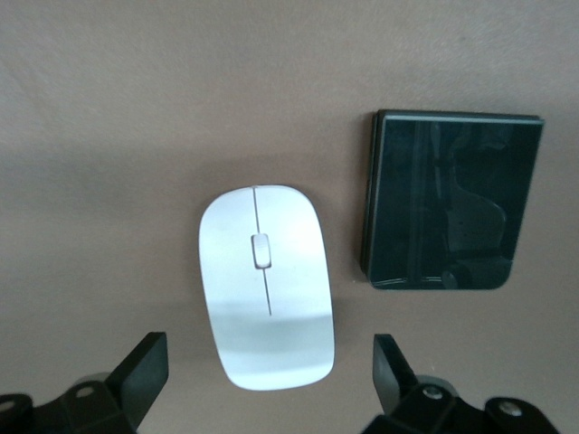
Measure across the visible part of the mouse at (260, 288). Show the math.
True size: about 5.6 cm
Opposite edges: (205, 296), (328, 279)
Apparent size = sqrt((328 - 205)^2 + (296 - 279)^2) = 124 px
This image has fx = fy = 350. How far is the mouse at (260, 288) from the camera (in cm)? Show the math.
Distance from the camera = focal length * true size / apparent size = 350 * 5.6 / 124 = 15.8 cm
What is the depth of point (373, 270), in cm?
16.7
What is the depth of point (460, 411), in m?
0.101
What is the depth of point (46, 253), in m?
0.172
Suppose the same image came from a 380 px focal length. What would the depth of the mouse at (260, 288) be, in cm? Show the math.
Distance from the camera = focal length * true size / apparent size = 380 * 5.6 / 124 = 17.2 cm
